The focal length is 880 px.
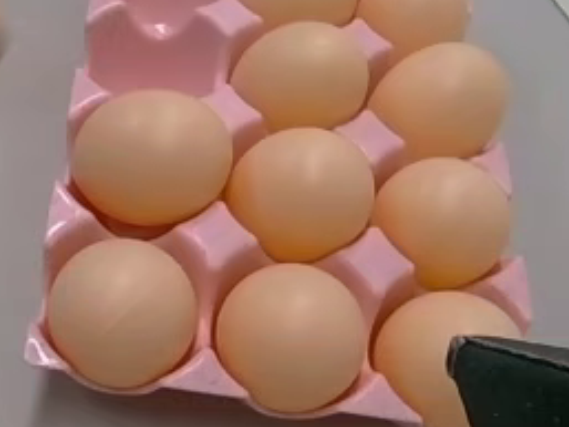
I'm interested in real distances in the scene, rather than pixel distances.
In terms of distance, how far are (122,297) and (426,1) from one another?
0.170m

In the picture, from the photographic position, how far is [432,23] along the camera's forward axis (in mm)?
327

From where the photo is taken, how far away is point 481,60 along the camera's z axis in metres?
0.302

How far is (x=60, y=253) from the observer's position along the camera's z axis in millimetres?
234

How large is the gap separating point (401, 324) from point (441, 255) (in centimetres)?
2.8

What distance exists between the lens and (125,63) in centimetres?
29.0

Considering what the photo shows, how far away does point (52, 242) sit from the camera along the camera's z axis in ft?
0.759

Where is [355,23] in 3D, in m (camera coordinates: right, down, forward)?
(0.023, -0.065, 0.319)

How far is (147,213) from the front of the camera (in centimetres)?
24.4

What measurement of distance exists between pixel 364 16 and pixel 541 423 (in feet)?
0.849

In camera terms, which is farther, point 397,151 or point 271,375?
point 397,151

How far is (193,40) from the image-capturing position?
0.301 meters

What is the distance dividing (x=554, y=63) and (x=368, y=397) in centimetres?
21.7

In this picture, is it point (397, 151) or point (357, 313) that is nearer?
point (357, 313)

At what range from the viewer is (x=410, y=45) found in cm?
32.7

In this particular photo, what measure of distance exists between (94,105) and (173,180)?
0.039 meters

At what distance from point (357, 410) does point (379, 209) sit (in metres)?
0.068

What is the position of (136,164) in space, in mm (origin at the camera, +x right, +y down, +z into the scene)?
(-41, -14, 242)

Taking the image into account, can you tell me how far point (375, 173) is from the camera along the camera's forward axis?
0.906ft

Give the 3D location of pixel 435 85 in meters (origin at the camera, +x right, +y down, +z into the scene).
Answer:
(0.046, -0.040, 0.298)

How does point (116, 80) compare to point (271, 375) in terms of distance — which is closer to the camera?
point (271, 375)
